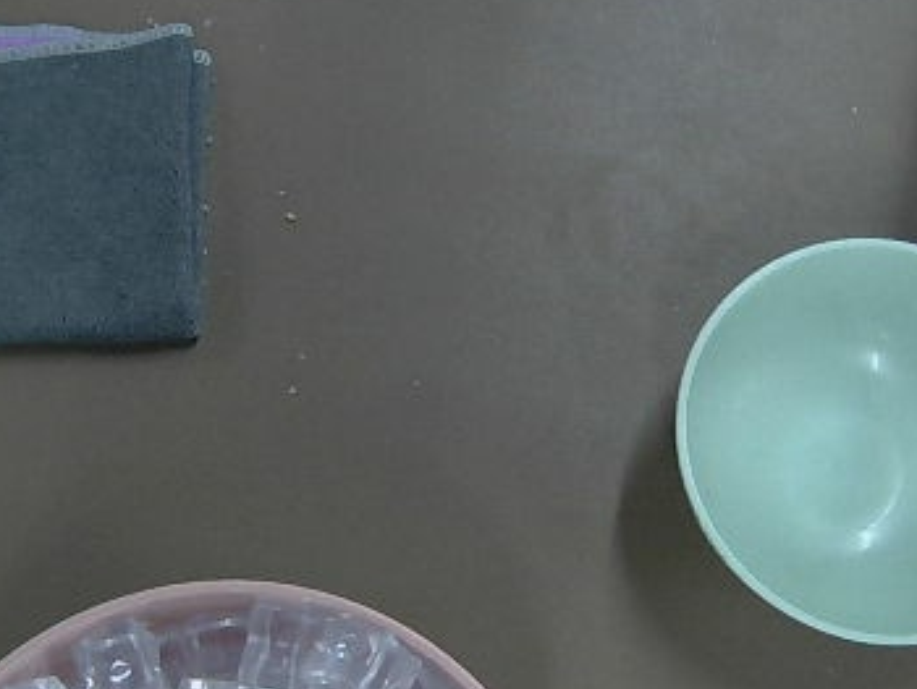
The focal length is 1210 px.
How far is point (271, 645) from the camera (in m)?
0.35
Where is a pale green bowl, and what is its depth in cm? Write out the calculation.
Location: (884, 428)
Endpoints: (881, 239), (881, 643)
Apparent size = 643 - 239 = 404 px
Physical size ≈ 13.4 cm
Depth = focal length × physical size / apparent size = 1210 × 13.4 / 404 = 40.1 cm
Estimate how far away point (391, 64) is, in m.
0.48
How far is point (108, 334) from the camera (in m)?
0.45
